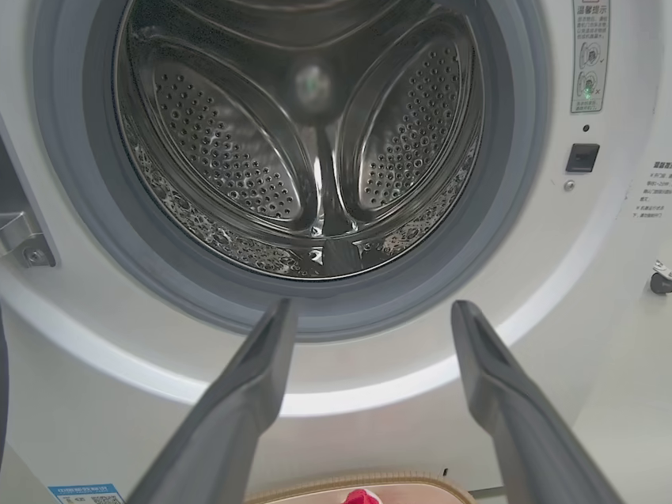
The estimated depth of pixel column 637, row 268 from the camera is 29.8 centimetres.
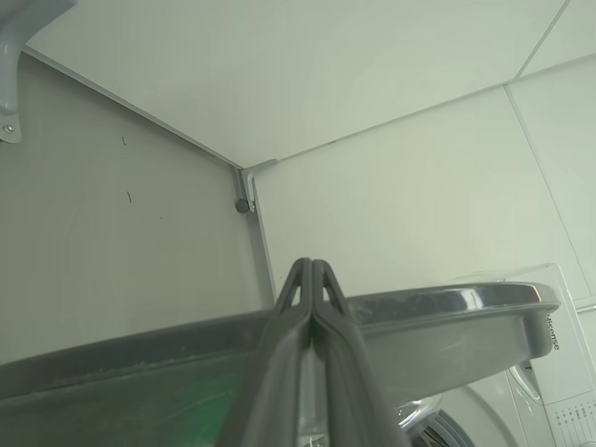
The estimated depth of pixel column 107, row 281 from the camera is 64.4 centimetres.
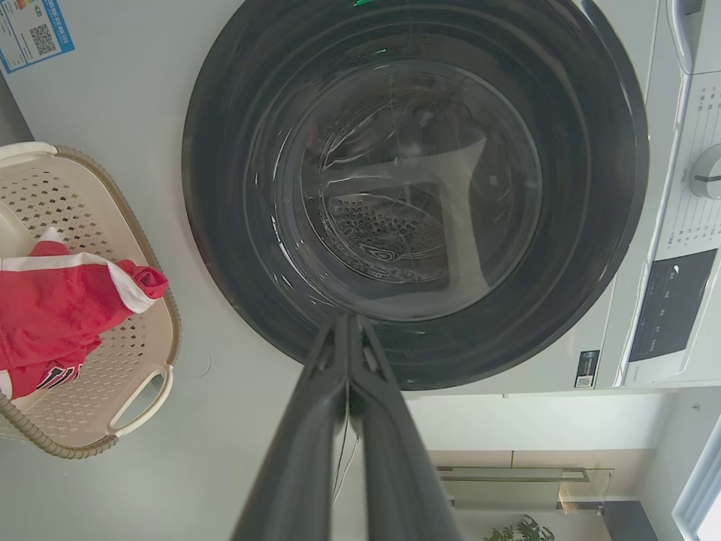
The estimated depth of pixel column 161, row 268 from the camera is 46.6 centimetres.
